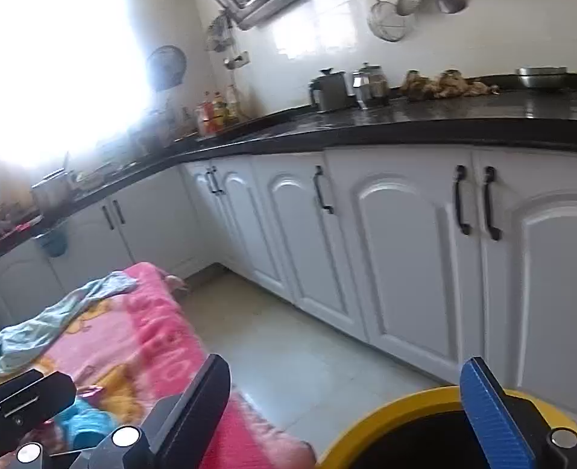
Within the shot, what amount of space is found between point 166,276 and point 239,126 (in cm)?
80.9

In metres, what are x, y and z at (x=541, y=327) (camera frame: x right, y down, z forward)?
(0.446, 0.160, 0.529)

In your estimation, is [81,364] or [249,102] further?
[249,102]

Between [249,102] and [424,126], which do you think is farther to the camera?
[249,102]

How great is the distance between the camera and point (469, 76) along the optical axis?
98.8 centimetres

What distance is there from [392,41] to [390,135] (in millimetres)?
761

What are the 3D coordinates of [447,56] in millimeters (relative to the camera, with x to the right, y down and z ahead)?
(489, -593, 1026)

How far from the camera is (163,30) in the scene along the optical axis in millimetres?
2183

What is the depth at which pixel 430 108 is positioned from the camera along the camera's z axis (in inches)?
28.50

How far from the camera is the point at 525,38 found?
0.777 meters

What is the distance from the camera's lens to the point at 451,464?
0.346 m

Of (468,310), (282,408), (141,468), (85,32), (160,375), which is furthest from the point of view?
(85,32)

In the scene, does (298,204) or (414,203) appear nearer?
(414,203)

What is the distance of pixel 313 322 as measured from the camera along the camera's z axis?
1.436 meters

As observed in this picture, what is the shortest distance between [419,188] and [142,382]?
22.40 inches

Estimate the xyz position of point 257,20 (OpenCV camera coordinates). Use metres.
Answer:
(-0.197, -1.112, 1.697)

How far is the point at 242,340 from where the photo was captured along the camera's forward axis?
147.1 cm

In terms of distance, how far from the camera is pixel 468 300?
0.665 metres

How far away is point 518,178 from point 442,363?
532 millimetres

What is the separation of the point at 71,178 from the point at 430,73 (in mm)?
1915

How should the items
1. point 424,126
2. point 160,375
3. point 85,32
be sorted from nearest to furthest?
point 160,375 < point 424,126 < point 85,32

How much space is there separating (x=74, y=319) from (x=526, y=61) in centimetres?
132.1

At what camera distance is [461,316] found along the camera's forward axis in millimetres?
699
